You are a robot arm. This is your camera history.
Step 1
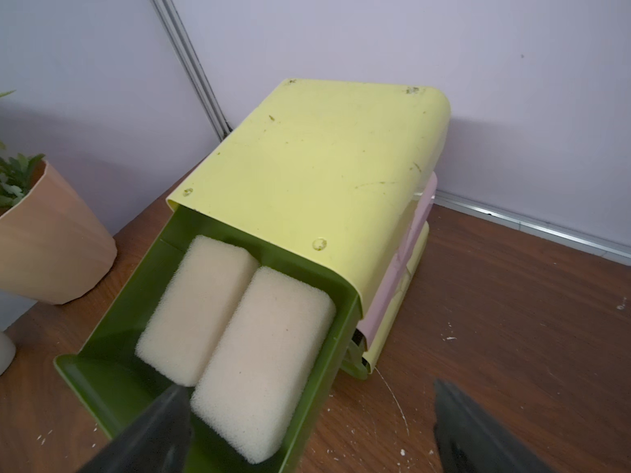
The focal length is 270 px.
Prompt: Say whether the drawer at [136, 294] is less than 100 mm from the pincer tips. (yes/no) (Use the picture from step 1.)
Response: no

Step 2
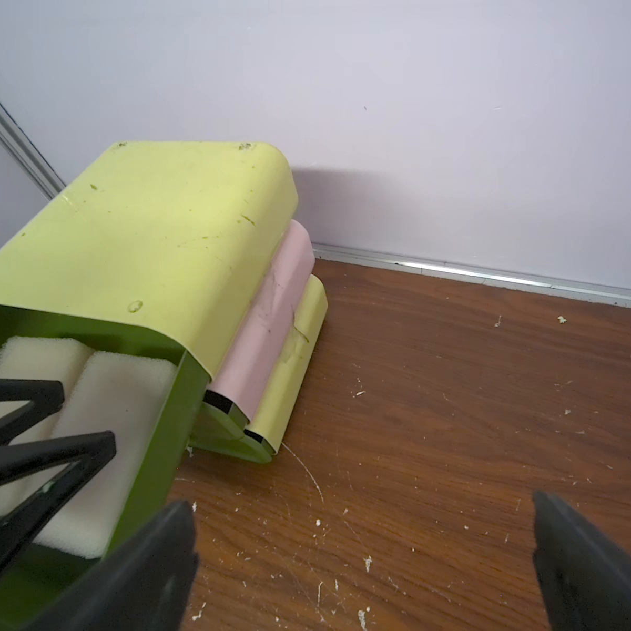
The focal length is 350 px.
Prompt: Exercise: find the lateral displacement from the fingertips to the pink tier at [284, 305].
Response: left by 71 mm

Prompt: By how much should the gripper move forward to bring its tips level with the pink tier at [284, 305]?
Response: 267 mm

